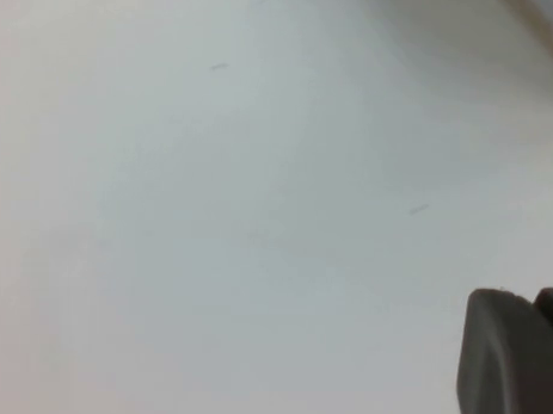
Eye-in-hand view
<question>So how far is the surface at (417, 170) from the surface at (471, 251)?</question>
<answer>6.4 cm</answer>
<question>From where this photo was taken, how far away is the surface at (417, 170)?</question>
<answer>46.3 cm</answer>
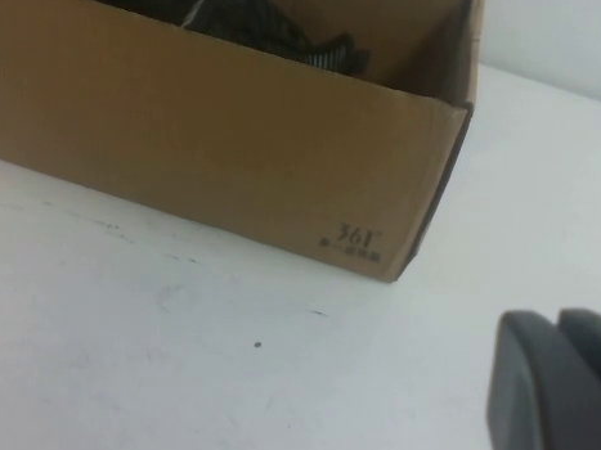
<question>So how far is the surface at (174, 325) from the surface at (386, 322)?</question>
<answer>12.0 cm</answer>
<question>From where this photo was taken, how far away is the surface at (386, 322)?</question>
<answer>44.0 cm</answer>
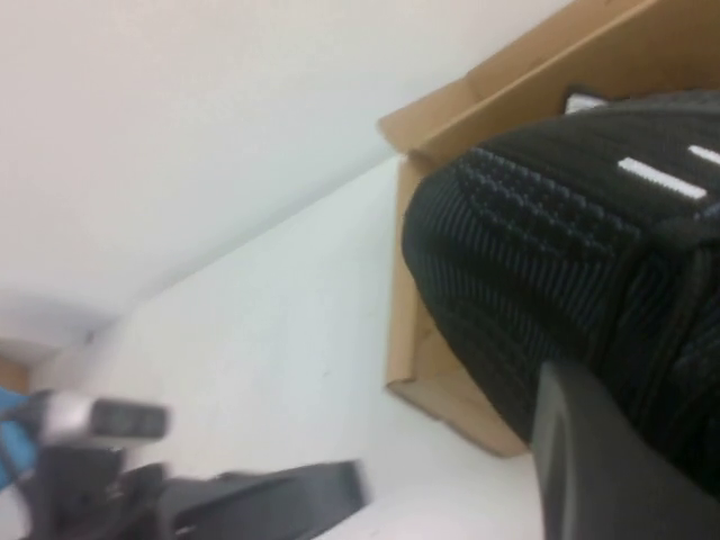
<question>So how far is the surface at (421, 435) from the surface at (116, 127)?</question>
<answer>48.0 cm</answer>
<question>From where this photo was taken, how far away is the surface at (205, 405)?</question>
<answer>89.2 cm</answer>
